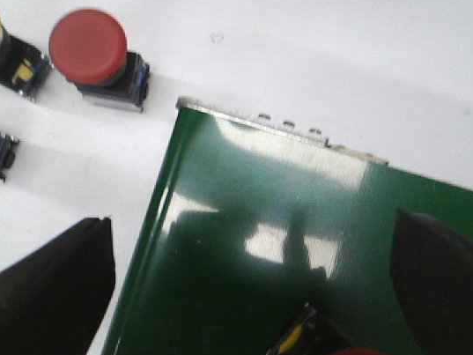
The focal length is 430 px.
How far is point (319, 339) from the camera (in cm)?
20.0
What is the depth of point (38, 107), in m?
0.29
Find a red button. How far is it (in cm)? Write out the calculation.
Position in the image: (88, 40)
Edges: (49, 46), (126, 46)
Size in pixels = 126 - 49 = 77 px
Physical size ≈ 3.7 cm
Depth = focal length × physical size / size in pixels = 430 × 3.7 / 77 = 20.7 cm
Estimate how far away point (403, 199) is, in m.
0.22
